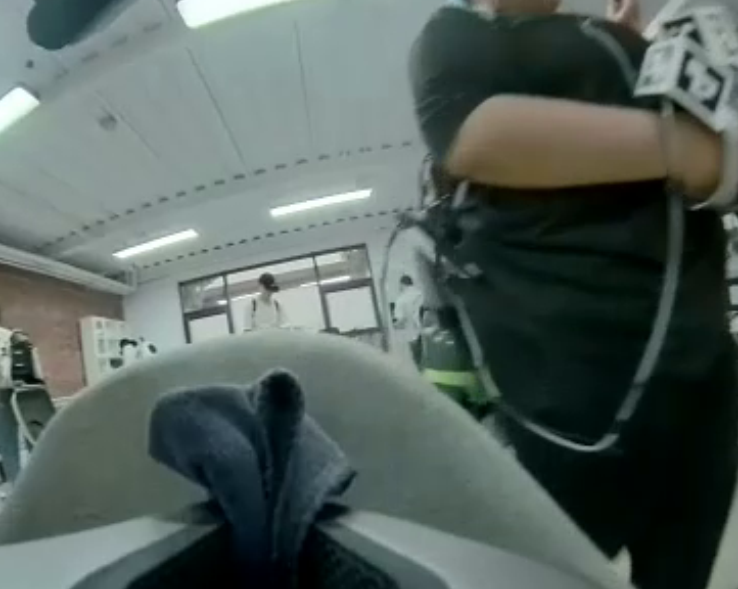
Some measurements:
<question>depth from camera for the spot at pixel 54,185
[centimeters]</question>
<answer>202.4 cm.</answer>
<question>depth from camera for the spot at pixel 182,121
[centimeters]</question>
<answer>220.8 cm.</answer>
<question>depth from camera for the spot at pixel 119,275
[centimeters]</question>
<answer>416.4 cm.</answer>
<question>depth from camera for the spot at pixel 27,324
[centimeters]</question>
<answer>230.9 cm.</answer>
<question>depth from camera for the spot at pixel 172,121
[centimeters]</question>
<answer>215.6 cm.</answer>
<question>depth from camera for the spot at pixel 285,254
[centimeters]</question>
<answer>500.5 cm.</answer>
